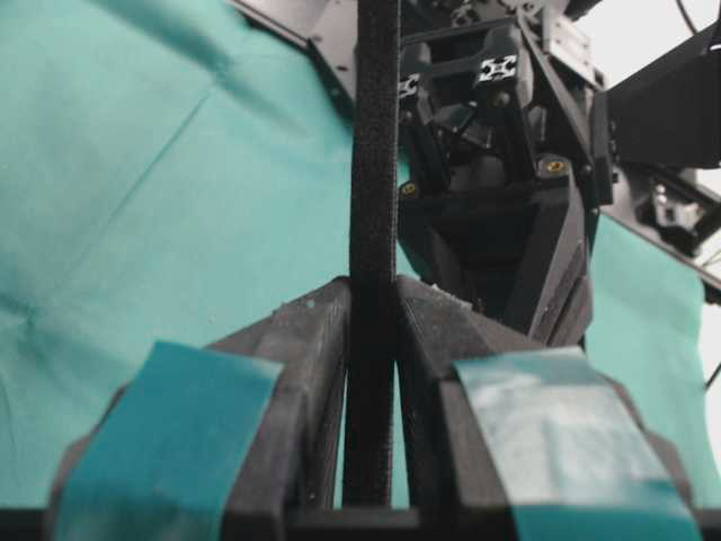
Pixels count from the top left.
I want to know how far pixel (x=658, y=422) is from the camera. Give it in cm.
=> 57.4
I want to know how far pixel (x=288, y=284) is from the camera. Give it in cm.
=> 47.9
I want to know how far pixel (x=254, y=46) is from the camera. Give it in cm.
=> 62.5
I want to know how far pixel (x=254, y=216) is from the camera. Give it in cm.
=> 50.8
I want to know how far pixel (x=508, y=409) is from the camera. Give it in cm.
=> 7.9
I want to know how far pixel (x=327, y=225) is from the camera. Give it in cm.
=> 54.0
